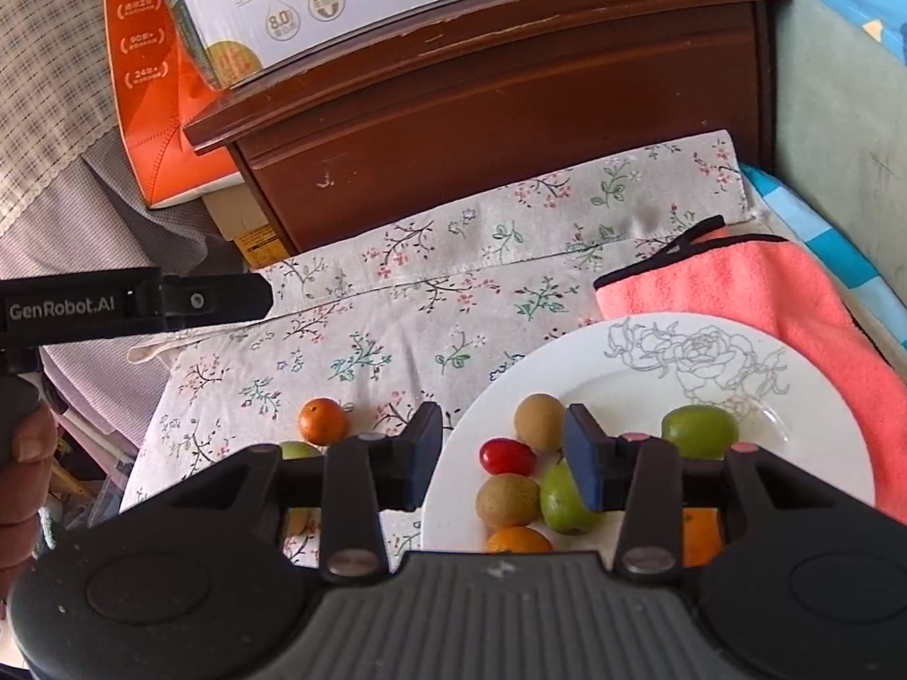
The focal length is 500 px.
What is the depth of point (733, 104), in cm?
36.5
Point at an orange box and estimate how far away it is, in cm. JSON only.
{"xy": [160, 90], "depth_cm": 44.0}
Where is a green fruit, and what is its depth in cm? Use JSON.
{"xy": [565, 514], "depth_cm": 19.2}
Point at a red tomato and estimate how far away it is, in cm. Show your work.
Location: (501, 456)
Endpoints: (479, 455), (536, 458)
Size in the image = √((536 - 479)² + (458 - 455)²) = 57 px
Physical size ≈ 2.7 cm
Depth = focal length · physical size / size in the image = 500 · 2.7 / 57 = 23.7 cm
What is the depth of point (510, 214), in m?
0.38
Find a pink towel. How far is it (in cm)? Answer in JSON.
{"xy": [763, 282], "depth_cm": 25.0}
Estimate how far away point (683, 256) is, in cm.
27.8
